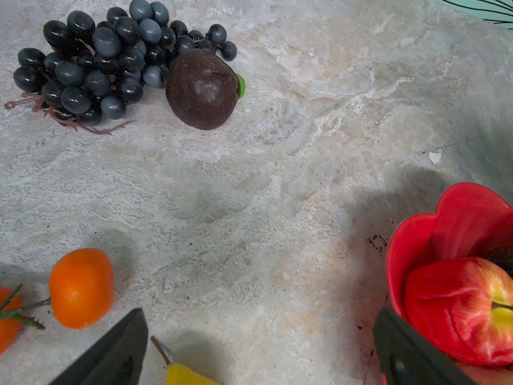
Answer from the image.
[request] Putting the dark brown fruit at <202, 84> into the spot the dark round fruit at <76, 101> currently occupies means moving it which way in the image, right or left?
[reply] left
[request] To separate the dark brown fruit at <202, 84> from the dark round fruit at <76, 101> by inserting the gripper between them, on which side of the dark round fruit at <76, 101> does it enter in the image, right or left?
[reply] right
